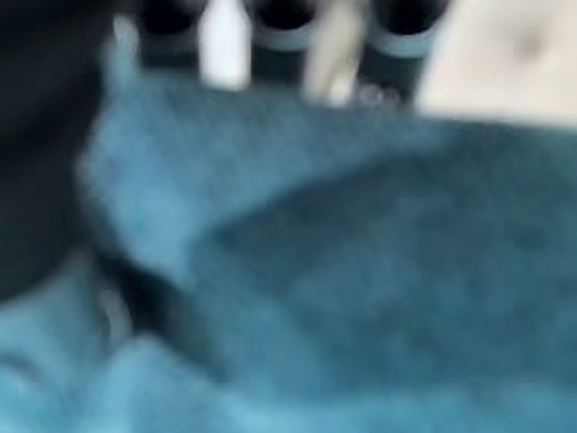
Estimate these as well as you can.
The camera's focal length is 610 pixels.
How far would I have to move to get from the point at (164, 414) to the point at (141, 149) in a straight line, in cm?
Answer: About 4.6 cm, straight-line.
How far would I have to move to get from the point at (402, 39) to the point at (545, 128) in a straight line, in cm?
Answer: About 2.8 cm, straight-line.
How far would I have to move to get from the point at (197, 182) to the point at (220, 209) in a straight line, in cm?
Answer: About 0.6 cm, straight-line.
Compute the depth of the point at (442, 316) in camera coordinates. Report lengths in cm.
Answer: I'd estimate 10.1 cm.
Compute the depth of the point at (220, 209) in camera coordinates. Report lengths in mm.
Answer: About 104 mm from the camera.
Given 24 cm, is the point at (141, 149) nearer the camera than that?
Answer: yep
